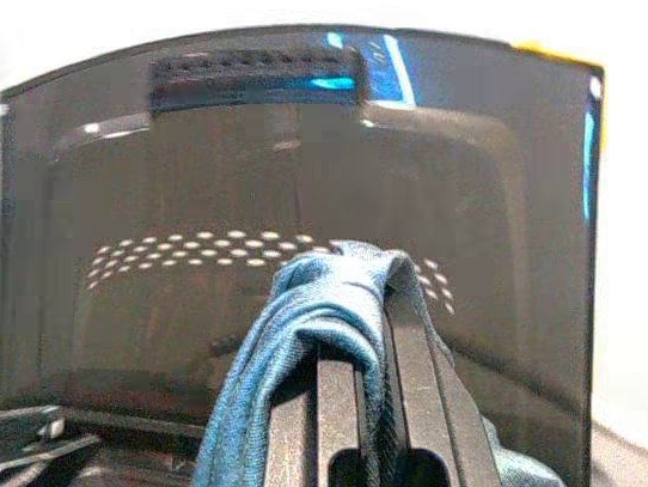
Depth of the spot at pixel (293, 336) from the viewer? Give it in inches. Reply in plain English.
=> The spot at pixel (293, 336) has a depth from the camera of 2.9 inches.
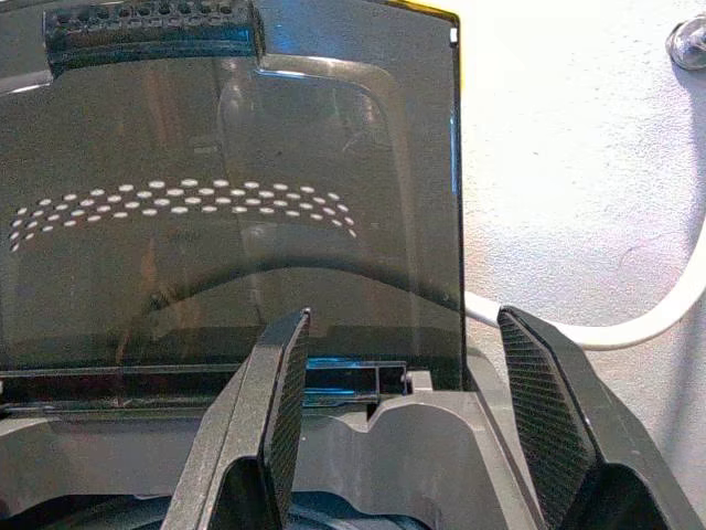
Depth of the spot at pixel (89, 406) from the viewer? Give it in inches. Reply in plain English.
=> The spot at pixel (89, 406) has a depth from the camera of 14.1 inches.
